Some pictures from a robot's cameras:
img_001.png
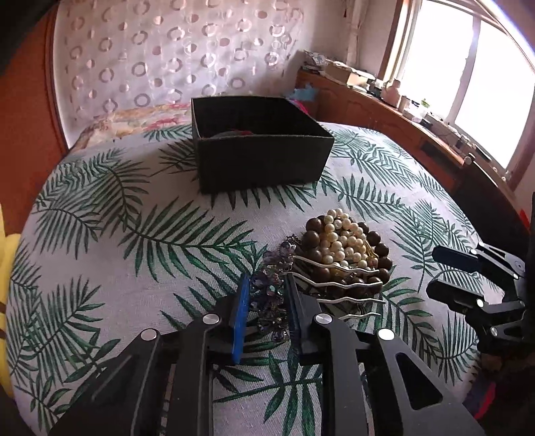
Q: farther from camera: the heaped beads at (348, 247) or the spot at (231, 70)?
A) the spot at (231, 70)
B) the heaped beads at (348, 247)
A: A)
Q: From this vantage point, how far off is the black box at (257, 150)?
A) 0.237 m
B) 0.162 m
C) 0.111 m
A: B)
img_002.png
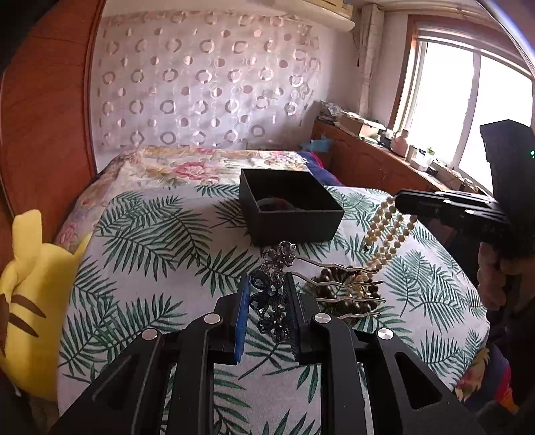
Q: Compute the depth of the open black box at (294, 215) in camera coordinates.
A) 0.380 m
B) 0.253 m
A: B)
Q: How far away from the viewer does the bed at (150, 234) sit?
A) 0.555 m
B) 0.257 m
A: B)
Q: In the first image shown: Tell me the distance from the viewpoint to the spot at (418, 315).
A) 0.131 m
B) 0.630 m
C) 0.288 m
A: A)
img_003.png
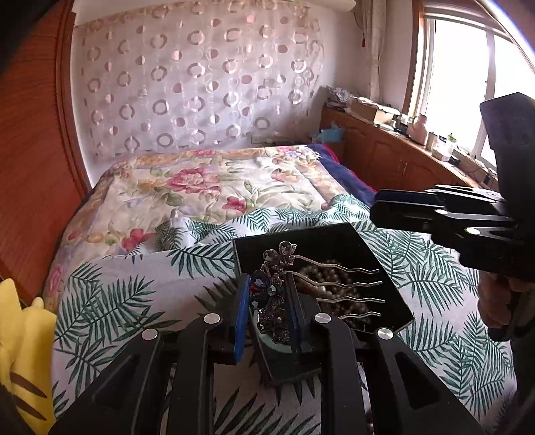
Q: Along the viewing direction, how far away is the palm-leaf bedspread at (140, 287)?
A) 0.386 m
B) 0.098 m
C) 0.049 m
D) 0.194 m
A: D)
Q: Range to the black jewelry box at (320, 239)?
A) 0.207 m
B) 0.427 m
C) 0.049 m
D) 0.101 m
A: A)
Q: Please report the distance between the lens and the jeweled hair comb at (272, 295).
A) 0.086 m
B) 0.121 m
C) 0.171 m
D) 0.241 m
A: B)
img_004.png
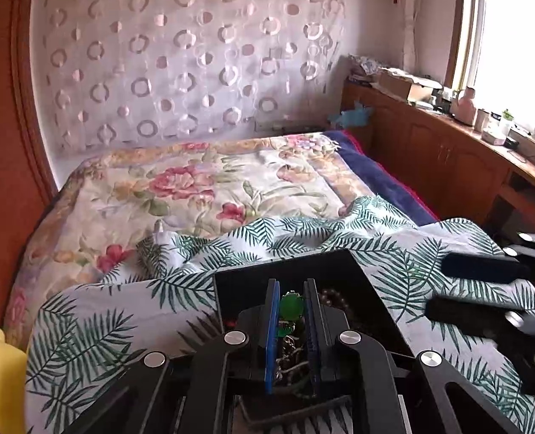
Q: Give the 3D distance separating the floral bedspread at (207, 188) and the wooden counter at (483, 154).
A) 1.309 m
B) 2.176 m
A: A)
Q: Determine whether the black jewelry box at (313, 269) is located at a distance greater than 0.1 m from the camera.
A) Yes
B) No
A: A)
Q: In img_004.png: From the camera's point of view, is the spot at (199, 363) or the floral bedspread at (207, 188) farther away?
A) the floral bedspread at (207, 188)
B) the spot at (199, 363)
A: A)
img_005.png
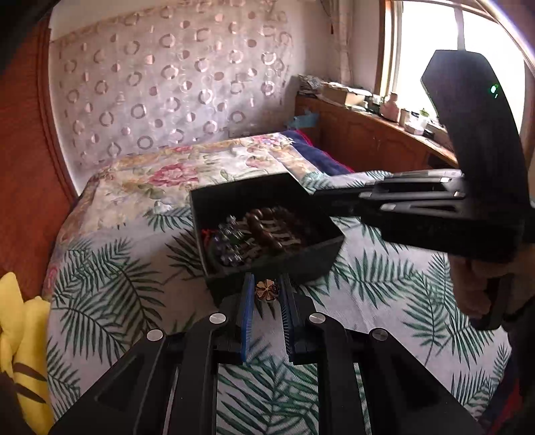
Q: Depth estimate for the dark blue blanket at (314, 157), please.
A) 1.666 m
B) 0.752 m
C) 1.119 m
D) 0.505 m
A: C)
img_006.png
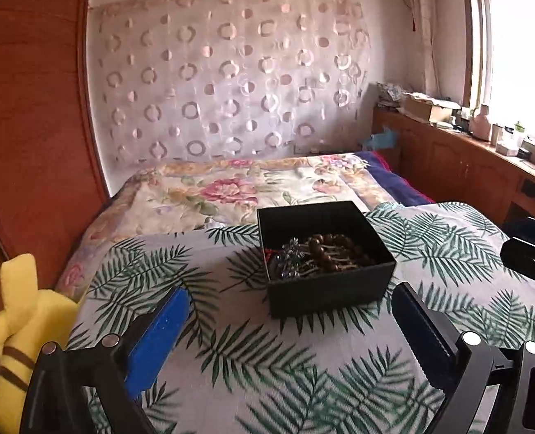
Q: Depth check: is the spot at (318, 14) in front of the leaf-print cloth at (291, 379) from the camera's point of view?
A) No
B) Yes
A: A)
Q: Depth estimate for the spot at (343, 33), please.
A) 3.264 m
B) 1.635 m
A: B)
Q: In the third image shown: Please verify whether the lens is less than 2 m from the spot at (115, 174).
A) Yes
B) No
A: A)
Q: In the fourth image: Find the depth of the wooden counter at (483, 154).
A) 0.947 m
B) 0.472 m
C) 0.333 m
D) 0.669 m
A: A)
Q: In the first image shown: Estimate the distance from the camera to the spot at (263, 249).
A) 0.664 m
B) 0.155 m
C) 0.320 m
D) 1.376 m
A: B)
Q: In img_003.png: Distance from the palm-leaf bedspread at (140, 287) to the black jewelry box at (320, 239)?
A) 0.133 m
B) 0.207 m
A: B)
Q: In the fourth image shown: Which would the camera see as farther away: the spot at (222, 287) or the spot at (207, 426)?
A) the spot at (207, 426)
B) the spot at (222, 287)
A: B)
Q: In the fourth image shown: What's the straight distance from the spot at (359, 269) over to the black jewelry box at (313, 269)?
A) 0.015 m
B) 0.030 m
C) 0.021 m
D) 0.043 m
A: D)
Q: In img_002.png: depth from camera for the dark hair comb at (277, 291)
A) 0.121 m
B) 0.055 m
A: A)
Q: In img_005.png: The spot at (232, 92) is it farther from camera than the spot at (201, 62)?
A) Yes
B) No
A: A)
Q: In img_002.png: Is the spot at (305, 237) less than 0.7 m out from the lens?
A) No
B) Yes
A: B)
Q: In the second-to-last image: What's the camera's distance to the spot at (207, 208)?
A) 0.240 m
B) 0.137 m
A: A)
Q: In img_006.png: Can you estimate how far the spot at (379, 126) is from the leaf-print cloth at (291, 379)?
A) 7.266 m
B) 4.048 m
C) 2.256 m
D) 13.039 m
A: C)
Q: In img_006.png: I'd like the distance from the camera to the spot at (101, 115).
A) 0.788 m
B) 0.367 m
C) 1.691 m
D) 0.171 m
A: C)
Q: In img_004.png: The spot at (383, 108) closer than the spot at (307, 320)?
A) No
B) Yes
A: A)
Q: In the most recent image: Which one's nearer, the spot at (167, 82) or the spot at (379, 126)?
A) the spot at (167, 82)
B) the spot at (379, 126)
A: A)
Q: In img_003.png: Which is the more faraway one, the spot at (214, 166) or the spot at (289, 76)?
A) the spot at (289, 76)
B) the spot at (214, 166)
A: A)
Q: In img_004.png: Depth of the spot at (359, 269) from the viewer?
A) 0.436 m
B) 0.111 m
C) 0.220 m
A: C)
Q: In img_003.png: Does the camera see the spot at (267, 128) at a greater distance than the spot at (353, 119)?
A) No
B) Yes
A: B)
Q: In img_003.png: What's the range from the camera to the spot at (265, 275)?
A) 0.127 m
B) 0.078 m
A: A)
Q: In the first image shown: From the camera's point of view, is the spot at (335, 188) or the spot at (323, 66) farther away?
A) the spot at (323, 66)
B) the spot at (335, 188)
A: A)
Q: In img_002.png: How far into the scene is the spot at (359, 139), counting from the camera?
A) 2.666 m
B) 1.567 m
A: B)
